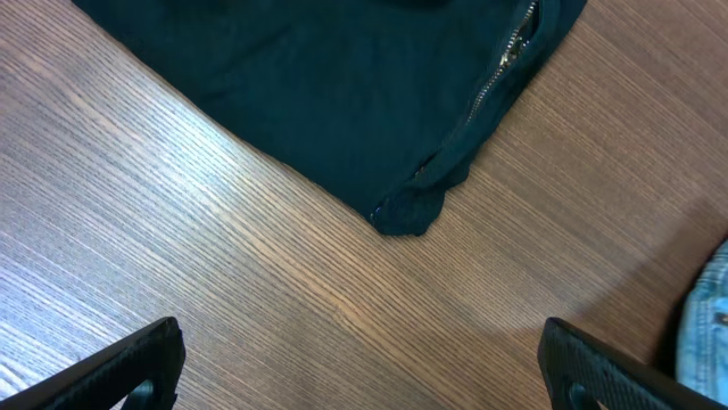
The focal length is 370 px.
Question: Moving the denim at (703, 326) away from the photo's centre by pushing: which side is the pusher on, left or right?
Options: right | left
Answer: left

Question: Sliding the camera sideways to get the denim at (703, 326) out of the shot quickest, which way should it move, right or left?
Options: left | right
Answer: left

